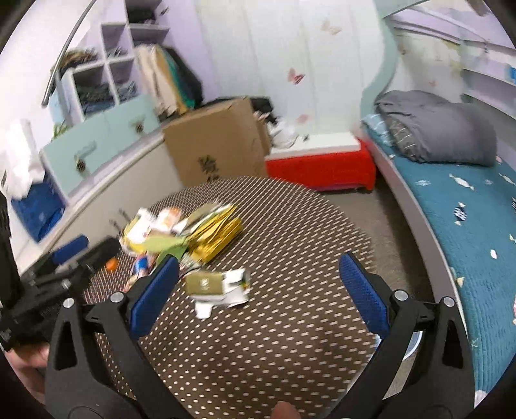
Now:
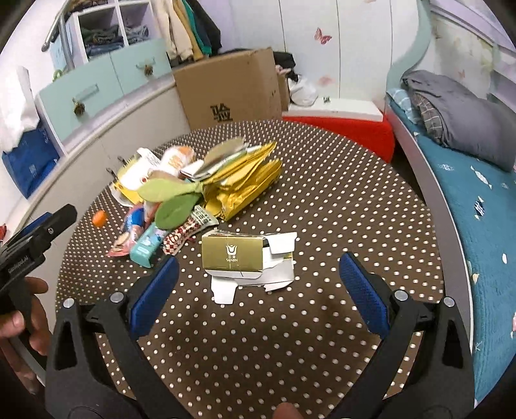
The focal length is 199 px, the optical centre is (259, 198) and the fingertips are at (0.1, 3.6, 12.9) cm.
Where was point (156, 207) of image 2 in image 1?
[156, 256]
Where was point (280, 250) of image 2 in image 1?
[232, 280]
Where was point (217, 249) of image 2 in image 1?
[196, 282]
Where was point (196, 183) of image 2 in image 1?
[182, 238]
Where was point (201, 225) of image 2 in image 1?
[188, 268]
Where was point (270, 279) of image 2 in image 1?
[231, 300]
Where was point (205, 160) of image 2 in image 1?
[189, 221]
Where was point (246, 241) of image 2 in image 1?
[213, 276]
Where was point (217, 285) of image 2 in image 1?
[200, 307]
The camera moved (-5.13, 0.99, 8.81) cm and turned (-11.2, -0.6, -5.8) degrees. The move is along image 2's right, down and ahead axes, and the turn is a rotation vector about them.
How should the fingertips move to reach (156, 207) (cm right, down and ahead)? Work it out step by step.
Same point in image 1: (156, 256)
Lens distortion: too large to triangulate
Estimated depth ≈ 23.1 cm
Right of the camera ≈ -13.2 cm
Down from the camera ≈ 1.2 cm
From the fingertips = (right, down, depth) - fingertips = (-13.2, 1.2, 23.1) - (0.1, 3.6, 12.9) = (-13.3, -2.4, 10.2) cm
Between the fingers? no
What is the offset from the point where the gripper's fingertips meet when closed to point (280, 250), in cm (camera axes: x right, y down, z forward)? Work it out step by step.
Same point in image 1: (232, 280)
Lens distortion: too large to triangulate
Estimated depth ≈ 14.0 cm
Right of the camera = (x - centre x) * depth / focal length = (280 - 259) * 14.0 / 199 = 1.5 cm
Down from the camera = (y - centre y) * depth / focal length = (250 - 198) * 14.0 / 199 = 3.7 cm
From the fingertips = (right, down, depth) - fingertips = (1.5, 3.7, 14.0) - (0.1, 3.6, 12.9) = (1.4, 0.1, 1.1) cm
Between the fingers? maybe
